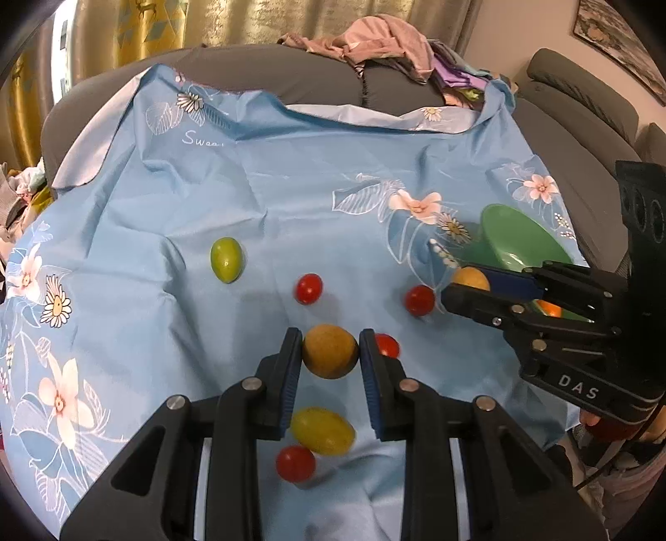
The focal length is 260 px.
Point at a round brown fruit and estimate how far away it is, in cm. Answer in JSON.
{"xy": [330, 352], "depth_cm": 10.5}
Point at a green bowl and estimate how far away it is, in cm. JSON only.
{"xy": [520, 244], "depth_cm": 31.8}
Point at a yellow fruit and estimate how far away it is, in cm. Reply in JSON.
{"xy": [323, 431], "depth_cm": 14.3}
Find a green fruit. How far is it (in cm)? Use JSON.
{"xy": [226, 260], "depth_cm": 22.0}
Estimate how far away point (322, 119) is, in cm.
47.7
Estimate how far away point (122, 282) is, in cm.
17.5
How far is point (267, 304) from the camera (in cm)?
22.7
